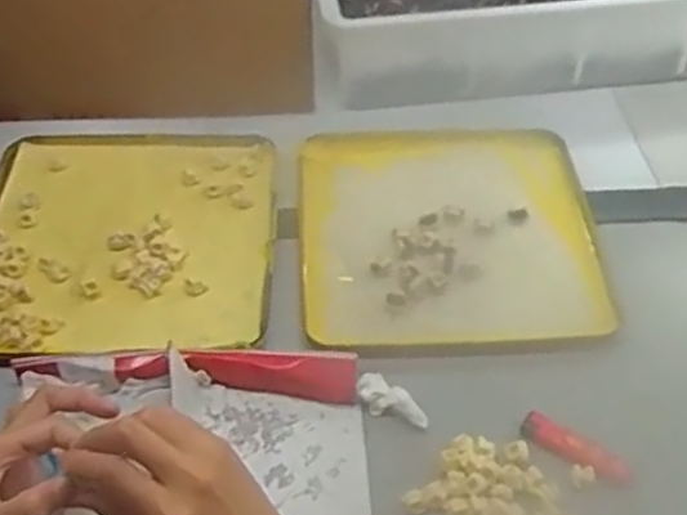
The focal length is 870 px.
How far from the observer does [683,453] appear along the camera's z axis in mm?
612

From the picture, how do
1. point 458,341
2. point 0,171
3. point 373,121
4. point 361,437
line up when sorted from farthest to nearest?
point 373,121 → point 0,171 → point 458,341 → point 361,437

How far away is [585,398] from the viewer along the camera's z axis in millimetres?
627

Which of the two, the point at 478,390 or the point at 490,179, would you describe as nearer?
the point at 478,390

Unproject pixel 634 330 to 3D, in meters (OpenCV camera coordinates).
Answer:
(0.223, 0.056, 0.665)

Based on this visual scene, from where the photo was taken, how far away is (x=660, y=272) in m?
0.700

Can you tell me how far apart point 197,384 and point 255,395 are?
0.040 m

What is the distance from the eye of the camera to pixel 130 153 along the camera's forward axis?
2.512 feet

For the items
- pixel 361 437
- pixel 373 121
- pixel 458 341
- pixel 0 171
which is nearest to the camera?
pixel 361 437

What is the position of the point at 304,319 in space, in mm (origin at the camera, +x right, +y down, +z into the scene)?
(-29, 46, 646)

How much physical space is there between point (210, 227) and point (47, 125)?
0.684 feet

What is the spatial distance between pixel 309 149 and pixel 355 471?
31.9 cm

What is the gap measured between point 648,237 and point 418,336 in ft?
0.737

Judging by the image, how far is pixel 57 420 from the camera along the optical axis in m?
0.493

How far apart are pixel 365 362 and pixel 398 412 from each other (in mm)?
47

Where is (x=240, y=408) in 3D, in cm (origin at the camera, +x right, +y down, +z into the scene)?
(-7.0, 10.3, 59.3)

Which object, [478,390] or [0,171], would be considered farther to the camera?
[0,171]

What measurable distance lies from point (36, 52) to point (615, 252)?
528 mm

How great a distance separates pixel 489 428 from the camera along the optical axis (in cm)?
60.2

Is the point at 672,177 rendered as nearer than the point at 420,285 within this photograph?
No

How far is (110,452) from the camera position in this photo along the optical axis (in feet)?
1.464

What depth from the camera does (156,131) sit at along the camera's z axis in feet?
2.608

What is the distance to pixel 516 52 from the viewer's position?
0.819 m
